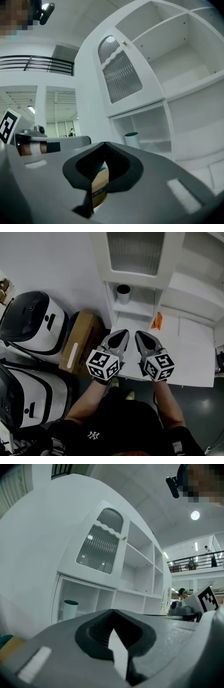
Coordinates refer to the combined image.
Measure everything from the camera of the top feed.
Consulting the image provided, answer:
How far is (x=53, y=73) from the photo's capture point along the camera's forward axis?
124.4 centimetres

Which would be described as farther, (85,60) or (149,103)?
(85,60)

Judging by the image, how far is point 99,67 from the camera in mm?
406

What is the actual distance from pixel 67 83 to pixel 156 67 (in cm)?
198.4

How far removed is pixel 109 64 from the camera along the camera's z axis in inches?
13.45

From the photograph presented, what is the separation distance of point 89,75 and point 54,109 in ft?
9.767

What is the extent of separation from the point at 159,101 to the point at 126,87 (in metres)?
0.145

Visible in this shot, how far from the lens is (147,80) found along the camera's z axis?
0.707ft

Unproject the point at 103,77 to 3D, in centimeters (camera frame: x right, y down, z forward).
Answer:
(-4.8, -21.6, 37.9)

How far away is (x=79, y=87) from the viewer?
136.3 cm

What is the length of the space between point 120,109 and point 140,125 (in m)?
0.279

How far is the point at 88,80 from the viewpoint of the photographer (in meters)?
1.073

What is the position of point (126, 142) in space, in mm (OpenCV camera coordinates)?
(87, 173, 355)

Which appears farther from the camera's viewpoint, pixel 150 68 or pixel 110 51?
pixel 110 51

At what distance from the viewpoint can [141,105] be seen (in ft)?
0.807

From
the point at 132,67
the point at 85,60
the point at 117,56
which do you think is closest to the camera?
the point at 132,67

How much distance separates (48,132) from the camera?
4.038 meters
